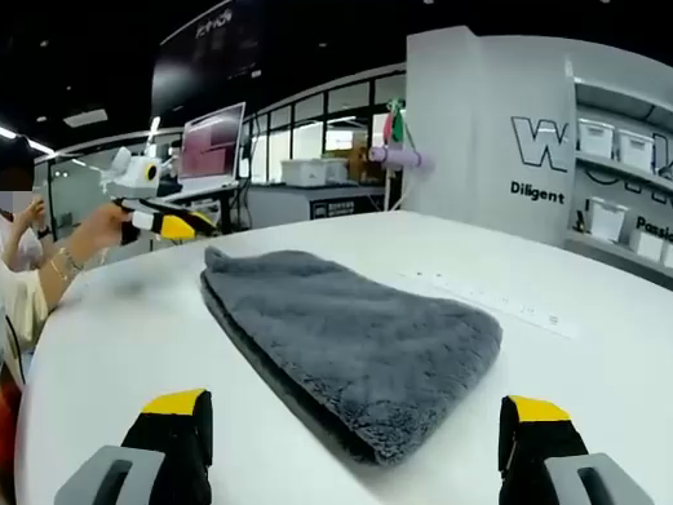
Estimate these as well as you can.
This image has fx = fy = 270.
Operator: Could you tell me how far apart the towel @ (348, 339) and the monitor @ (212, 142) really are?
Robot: Around 81.8 cm, point to point.
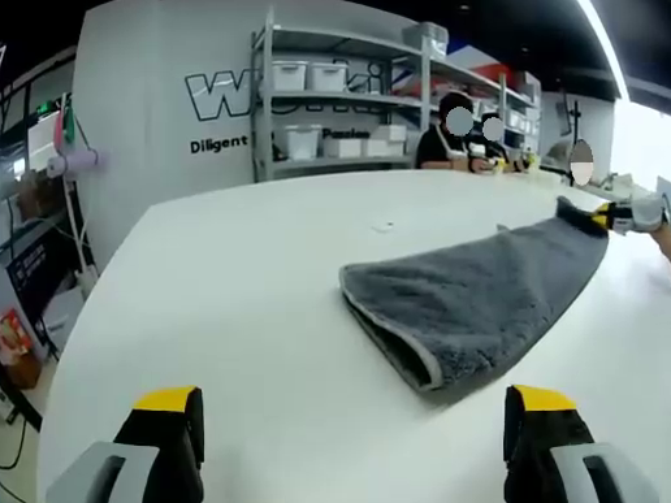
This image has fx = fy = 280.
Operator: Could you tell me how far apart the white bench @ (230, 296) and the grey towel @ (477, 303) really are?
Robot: Around 24.2 cm, point to point.
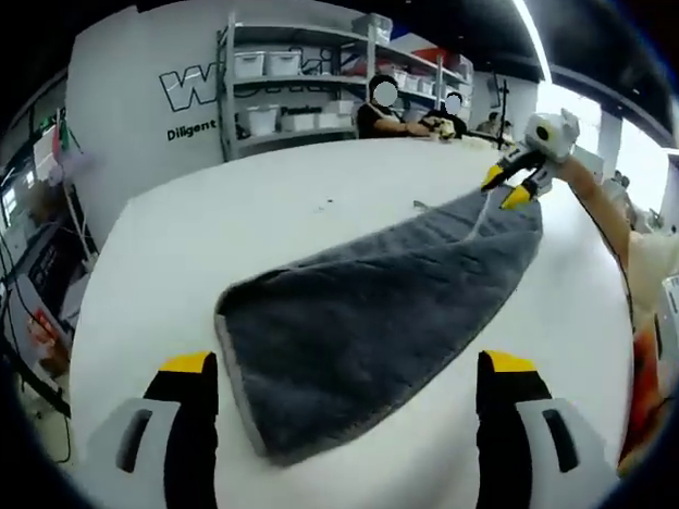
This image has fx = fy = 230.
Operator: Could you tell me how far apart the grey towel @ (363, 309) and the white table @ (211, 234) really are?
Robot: Around 27.2 cm, point to point.
